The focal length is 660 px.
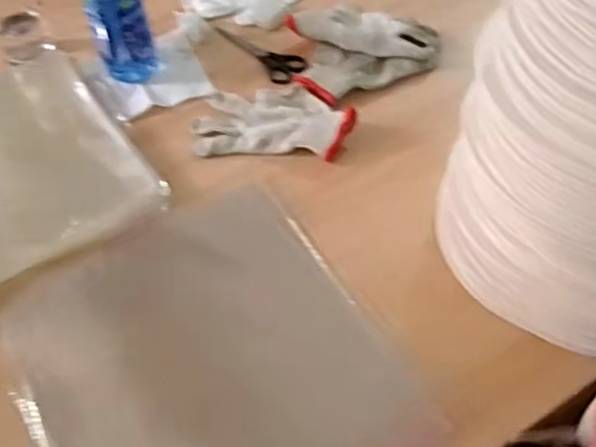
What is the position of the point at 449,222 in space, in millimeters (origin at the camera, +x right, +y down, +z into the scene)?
(141, -1, 617)

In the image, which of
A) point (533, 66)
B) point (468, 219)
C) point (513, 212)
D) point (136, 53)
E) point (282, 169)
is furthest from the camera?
point (136, 53)

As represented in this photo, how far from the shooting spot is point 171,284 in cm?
64.8

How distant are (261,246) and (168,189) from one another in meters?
0.124

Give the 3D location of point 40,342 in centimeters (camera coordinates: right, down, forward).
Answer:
(-23.9, 11.1, 60.8)

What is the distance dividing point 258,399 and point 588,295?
0.290 m

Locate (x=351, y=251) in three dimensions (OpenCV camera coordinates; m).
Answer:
(0.053, 0.028, 0.658)

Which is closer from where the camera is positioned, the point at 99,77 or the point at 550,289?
the point at 550,289

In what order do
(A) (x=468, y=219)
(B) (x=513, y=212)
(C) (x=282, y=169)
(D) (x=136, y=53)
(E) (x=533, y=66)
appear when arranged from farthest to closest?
(D) (x=136, y=53) > (C) (x=282, y=169) > (A) (x=468, y=219) > (B) (x=513, y=212) > (E) (x=533, y=66)

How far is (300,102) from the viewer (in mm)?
767

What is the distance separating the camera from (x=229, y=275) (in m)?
0.658

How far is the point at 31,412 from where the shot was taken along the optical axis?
0.571 meters

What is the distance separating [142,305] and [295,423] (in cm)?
18.4

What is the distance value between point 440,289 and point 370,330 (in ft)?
0.252

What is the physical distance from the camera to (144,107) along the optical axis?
2.587 feet

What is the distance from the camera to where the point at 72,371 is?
59.4 cm

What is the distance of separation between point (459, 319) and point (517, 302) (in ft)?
0.179

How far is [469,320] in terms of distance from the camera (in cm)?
59.5

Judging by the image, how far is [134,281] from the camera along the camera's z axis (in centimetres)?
64.7

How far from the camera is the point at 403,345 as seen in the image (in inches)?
23.51

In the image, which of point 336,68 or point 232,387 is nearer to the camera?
point 232,387

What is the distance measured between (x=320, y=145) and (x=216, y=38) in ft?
0.823

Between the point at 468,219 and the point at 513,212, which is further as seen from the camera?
the point at 468,219
